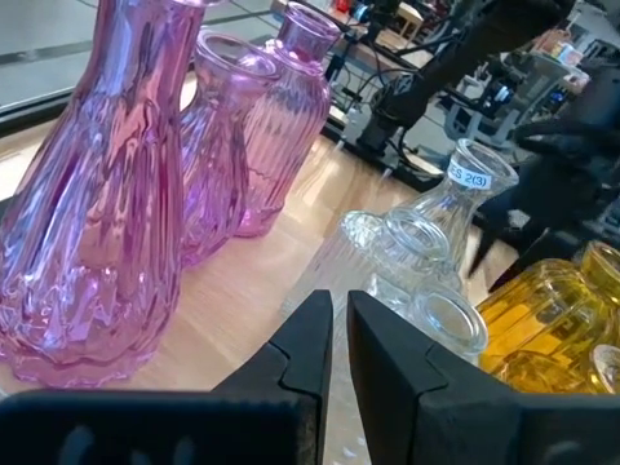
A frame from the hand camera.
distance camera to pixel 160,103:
0.115 m
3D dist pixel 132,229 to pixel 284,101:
0.118 m
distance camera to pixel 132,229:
0.130 m
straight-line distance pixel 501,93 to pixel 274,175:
1.836 m
